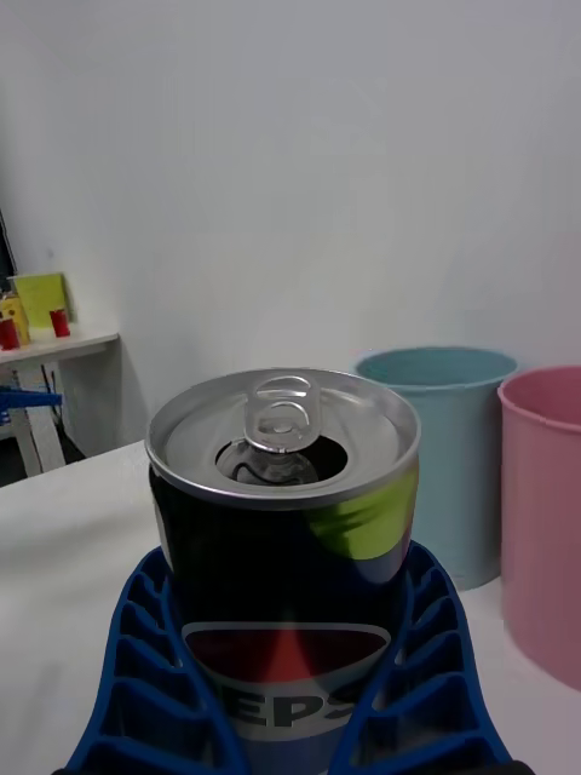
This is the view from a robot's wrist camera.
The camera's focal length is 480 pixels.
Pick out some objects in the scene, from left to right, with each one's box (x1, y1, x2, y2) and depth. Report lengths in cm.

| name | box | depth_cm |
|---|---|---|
| red cup | [50, 309, 70, 338] | 159.4 |
| light blue plastic bin | [357, 348, 517, 589] | 41.0 |
| pink plastic bin | [499, 366, 581, 689] | 33.4 |

